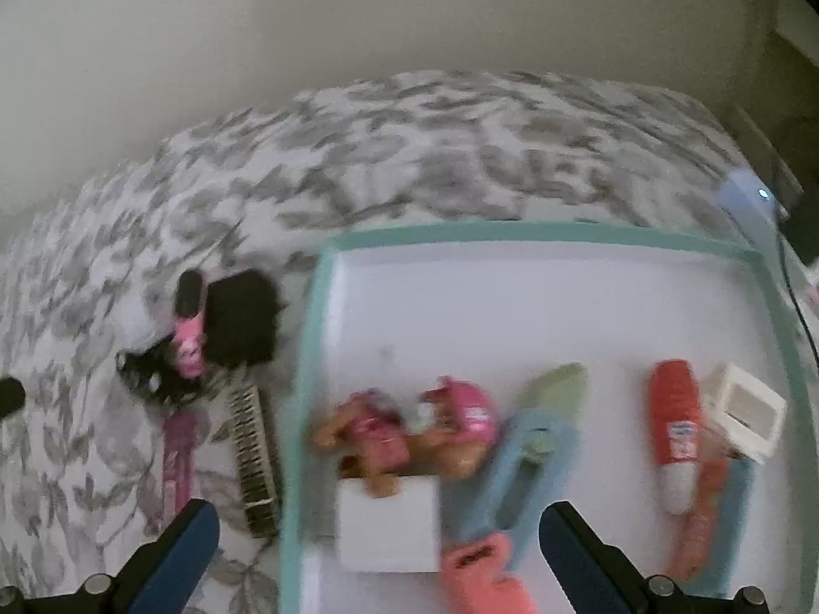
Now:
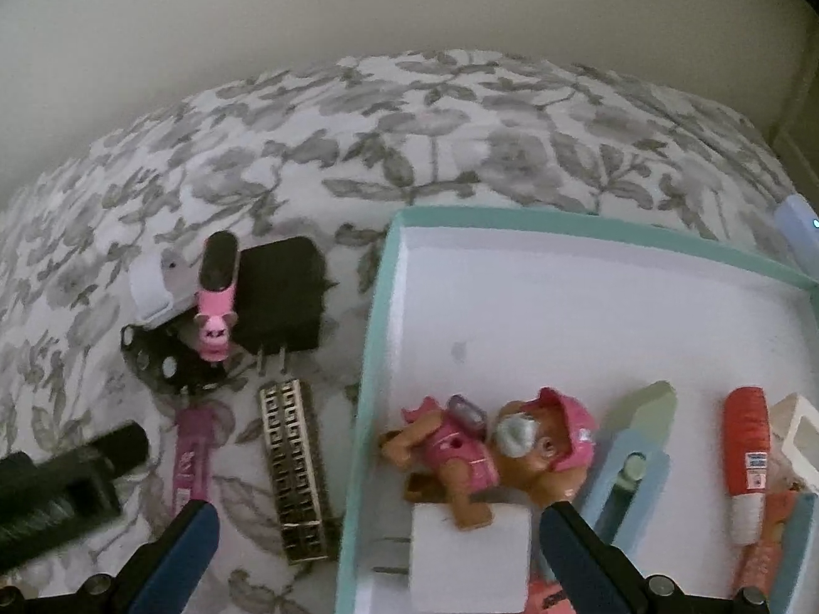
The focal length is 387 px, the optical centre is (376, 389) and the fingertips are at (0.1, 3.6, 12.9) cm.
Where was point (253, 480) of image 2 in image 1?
[226, 472]
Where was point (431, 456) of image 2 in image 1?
[351, 439]
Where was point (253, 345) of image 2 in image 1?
[221, 361]
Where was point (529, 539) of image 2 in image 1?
[436, 505]
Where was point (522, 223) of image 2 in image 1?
[439, 237]
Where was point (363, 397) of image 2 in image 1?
[299, 397]
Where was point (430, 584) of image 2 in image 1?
[354, 547]
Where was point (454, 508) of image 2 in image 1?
[371, 481]
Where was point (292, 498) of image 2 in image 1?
[251, 482]
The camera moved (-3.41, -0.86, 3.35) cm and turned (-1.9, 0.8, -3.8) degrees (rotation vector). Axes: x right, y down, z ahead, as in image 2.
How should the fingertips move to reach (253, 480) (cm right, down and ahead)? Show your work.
Match in image 1: (226, 472)
Lens distortion: too large to triangulate
Estimated depth ≈ 17.5 cm
Right of the camera ≈ -5.9 cm
Down from the camera ≈ 4.4 cm
Offset = (right, down, depth) − fingertips = (-5.9, 4.4, 17.5) − (0.1, 3.6, 12.9) = (-6.0, 0.8, 4.6) cm
Between the fingers? no
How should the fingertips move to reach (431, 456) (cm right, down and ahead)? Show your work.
Match in image 1: (351, 439)
Lens distortion: small
Corrected for the turn = (351, 439) rotated by (1.9, -0.8, 3.8) degrees = (343, 424)
Parallax in x = 343 − 431 = -88 px
Pixels from centre = 343 − 376 = -33 px
Depth = (focal length × move right − pixels from centre × move ahead) / parallax = (387 × (-3.41) − (-33) × 3.35) / (-88) = (-1319.67 − (-110.55)) / (-88) = -1209.12 / (-88) = 13.7 cm
Right of the camera = (x − centre x) × depth / focal length = (431 − 376) × 13.7 / 387 = 1.9 cm
Down from the camera = (y − centre y) × depth / focal length = (456 − 389) × 13.7 / 387 = 2.4 cm
Offset = (right, down, depth) − fingertips = (1.9, 2.4, 13.7) − (0.1, 3.6, 12.9) = (1.8, -1.2, 0.8) cm
Between the fingers? maybe
